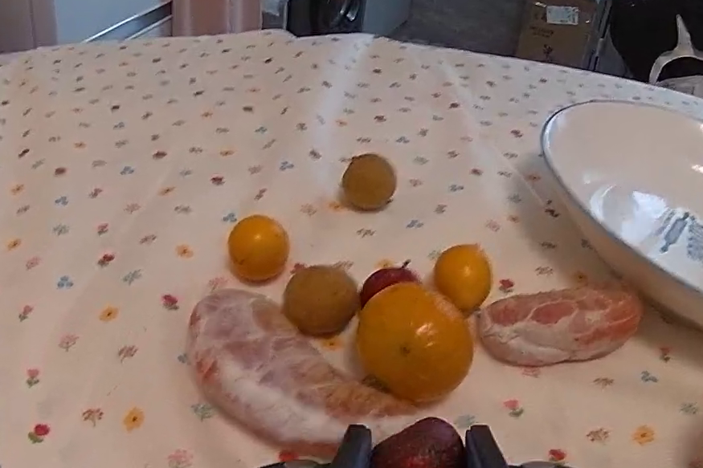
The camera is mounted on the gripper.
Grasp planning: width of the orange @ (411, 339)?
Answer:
39mm.
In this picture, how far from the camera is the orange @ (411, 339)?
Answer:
184mm.
